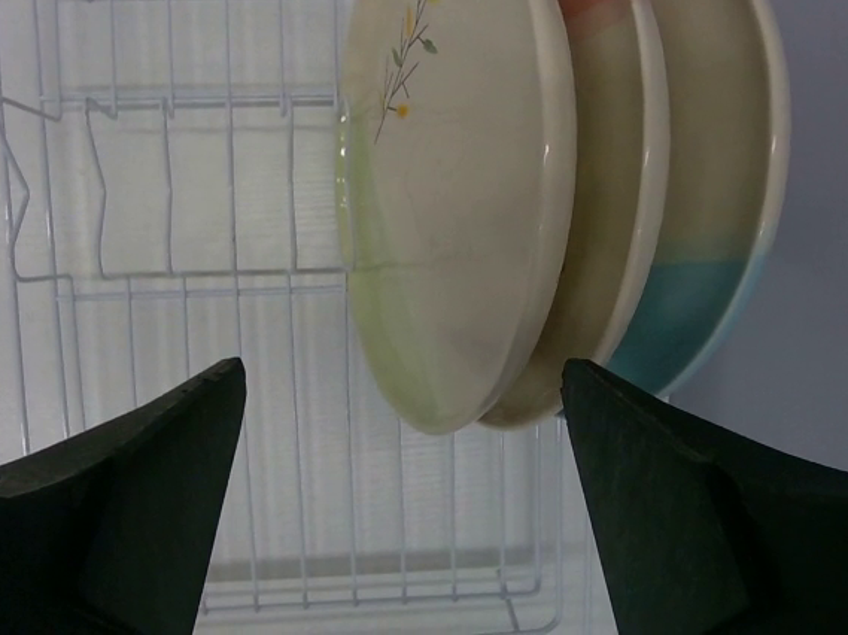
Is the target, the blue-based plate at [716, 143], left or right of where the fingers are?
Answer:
Right
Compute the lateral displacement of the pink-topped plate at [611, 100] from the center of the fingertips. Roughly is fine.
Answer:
6 cm right
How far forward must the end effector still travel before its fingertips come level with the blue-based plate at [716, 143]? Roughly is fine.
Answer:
Approximately 6 cm
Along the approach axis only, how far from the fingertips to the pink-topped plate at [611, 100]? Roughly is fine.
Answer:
Approximately 7 cm
